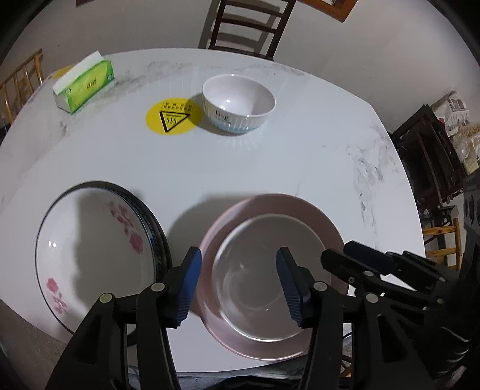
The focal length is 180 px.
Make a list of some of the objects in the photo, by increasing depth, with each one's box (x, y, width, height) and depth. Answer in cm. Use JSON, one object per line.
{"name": "pink bowl", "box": [196, 194, 152, 167], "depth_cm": 14.4}
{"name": "white bowl", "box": [202, 74, 74, 60], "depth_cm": 30.4}

